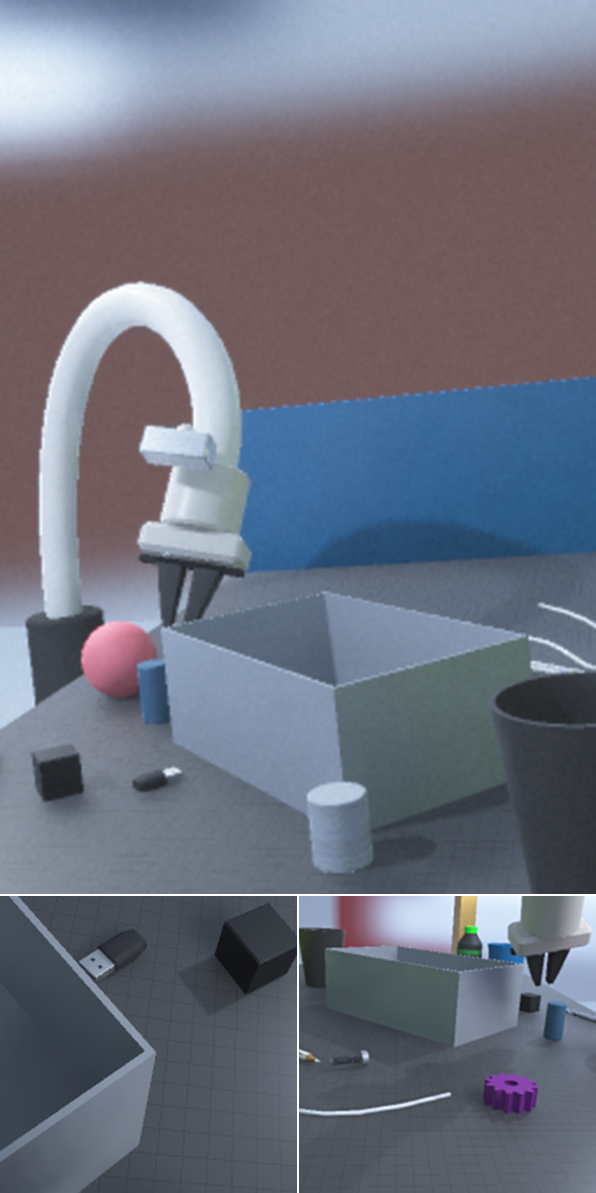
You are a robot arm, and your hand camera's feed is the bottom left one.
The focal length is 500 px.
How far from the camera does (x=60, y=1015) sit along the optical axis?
0.18 meters

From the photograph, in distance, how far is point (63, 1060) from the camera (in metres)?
0.22

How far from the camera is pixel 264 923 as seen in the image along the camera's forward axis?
9.25 inches

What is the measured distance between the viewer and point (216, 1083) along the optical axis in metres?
0.23
